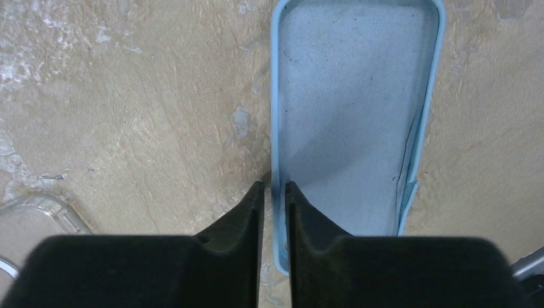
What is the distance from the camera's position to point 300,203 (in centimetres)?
10.9

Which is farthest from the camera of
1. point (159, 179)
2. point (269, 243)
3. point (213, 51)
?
point (269, 243)

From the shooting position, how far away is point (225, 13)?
12.0 centimetres

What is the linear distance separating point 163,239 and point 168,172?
0.387ft

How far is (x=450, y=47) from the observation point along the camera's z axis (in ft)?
0.449

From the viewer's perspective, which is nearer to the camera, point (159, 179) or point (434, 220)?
point (159, 179)

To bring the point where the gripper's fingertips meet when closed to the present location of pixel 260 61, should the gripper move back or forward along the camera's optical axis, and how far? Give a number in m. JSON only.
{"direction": "back", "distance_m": 0.020}

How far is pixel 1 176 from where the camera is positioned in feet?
0.446

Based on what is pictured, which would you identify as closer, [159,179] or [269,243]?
[159,179]

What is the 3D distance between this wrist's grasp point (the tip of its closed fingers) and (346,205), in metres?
0.047

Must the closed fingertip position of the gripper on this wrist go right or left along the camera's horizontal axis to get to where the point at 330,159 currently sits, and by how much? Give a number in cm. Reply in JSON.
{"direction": "right", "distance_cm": 3.1}

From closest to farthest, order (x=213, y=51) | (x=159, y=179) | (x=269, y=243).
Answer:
(x=213, y=51)
(x=159, y=179)
(x=269, y=243)

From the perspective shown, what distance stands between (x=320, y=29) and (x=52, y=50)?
0.117 m

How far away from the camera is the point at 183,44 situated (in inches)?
4.85

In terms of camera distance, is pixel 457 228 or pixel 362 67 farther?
pixel 457 228

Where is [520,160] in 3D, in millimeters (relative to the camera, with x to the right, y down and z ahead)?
(148, 1, 168)

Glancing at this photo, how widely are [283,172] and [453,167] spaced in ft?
0.335

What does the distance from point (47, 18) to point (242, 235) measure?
0.401 feet

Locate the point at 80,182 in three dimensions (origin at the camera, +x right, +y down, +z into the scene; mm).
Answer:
(-101, 12, 142)

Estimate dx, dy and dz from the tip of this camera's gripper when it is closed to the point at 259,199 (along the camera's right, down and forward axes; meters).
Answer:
(-0.006, 0.002, -0.029)

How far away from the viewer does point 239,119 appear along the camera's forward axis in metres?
0.139

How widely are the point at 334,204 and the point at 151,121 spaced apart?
0.357ft

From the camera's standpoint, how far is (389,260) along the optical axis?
3.3 centimetres

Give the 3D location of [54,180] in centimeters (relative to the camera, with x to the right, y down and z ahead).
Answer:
(-11.3, 1.1, 14.0)

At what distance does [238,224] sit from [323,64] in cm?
8.7

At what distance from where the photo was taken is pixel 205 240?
73mm

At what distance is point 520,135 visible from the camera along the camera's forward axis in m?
0.161
